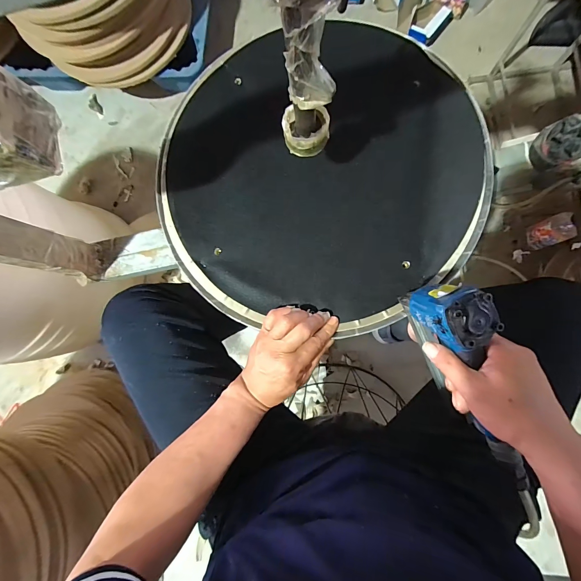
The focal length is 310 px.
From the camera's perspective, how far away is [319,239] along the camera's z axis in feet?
1.48

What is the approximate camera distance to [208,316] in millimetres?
530

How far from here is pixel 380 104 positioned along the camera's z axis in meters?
0.45

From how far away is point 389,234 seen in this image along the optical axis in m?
0.44

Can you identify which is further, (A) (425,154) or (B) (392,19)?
(B) (392,19)

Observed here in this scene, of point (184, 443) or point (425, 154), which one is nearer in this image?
point (184, 443)

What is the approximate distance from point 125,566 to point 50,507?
649 millimetres

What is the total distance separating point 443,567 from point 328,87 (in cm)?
41.6

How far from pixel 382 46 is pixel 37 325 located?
90.8 centimetres

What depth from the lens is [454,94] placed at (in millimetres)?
422

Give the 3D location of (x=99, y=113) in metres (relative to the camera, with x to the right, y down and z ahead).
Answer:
(-0.711, -0.658, 1.139)

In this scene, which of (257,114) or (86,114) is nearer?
(257,114)

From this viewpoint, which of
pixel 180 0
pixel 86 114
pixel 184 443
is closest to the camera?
pixel 184 443

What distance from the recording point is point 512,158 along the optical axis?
57.2cm

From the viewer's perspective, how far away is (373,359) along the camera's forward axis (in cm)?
95.5

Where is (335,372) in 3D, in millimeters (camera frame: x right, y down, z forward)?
(143, 262, 977)

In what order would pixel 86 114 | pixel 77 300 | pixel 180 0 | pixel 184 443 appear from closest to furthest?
pixel 184 443 → pixel 77 300 → pixel 180 0 → pixel 86 114

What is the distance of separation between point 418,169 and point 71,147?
127.1cm

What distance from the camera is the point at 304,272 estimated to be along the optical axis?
0.44 m

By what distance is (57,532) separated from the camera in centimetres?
69.6

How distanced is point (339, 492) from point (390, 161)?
42.7 centimetres

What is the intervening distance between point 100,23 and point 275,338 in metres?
1.08

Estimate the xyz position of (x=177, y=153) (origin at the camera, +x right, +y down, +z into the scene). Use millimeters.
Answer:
(-172, -208, 464)
